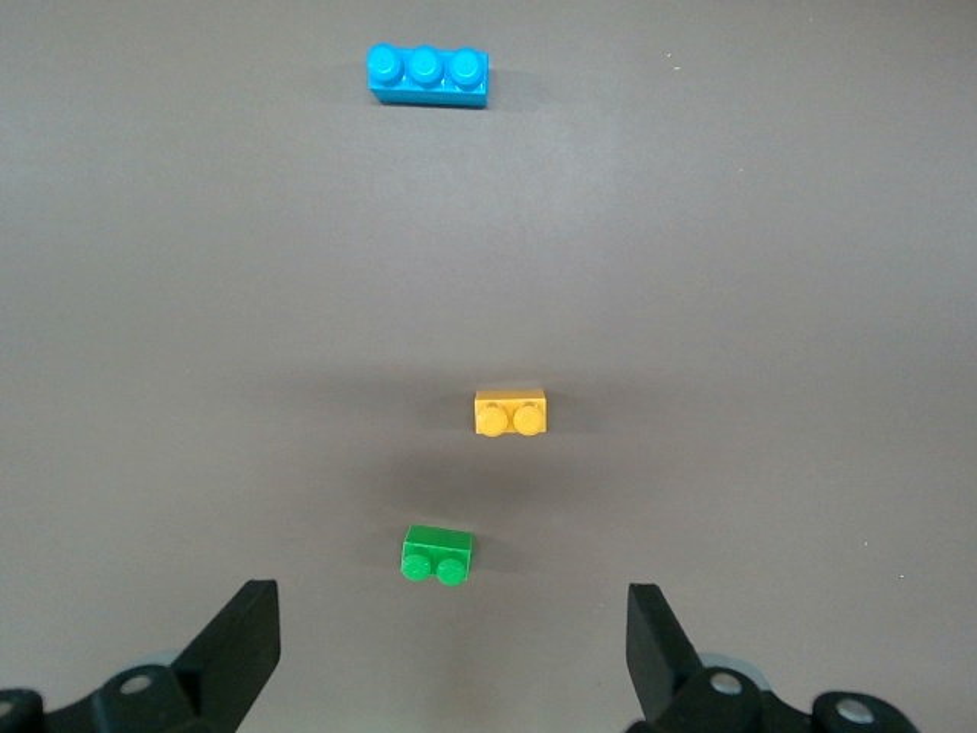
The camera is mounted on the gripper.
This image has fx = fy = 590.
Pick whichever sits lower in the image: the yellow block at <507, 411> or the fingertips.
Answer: The fingertips
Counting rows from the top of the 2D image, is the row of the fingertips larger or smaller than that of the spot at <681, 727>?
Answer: Smaller
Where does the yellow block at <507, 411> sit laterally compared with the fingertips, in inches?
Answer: Right by 0.9 inches
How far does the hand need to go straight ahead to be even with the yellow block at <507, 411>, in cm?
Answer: ~35.7 centimeters
